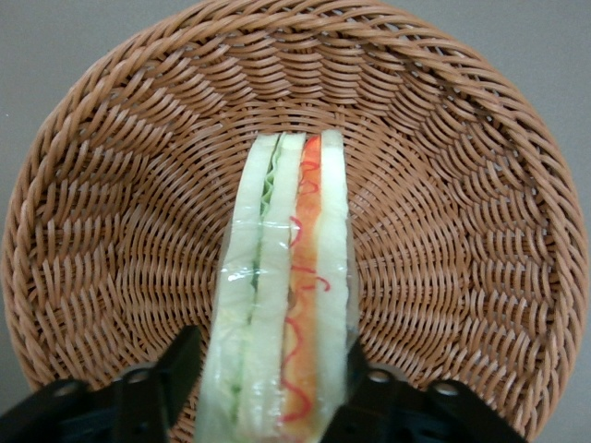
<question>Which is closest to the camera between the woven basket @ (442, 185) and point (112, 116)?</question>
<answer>Point (112, 116), by the look of it.</answer>
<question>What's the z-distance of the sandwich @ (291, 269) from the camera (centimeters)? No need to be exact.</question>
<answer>That's 14cm.</answer>
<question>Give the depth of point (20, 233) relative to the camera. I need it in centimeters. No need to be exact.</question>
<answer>18cm or so.</answer>
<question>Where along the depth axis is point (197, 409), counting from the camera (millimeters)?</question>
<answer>That's 118mm.</answer>
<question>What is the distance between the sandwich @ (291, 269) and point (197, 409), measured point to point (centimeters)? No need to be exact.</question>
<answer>Close to 6cm.</answer>
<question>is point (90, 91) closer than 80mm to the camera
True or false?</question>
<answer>false</answer>
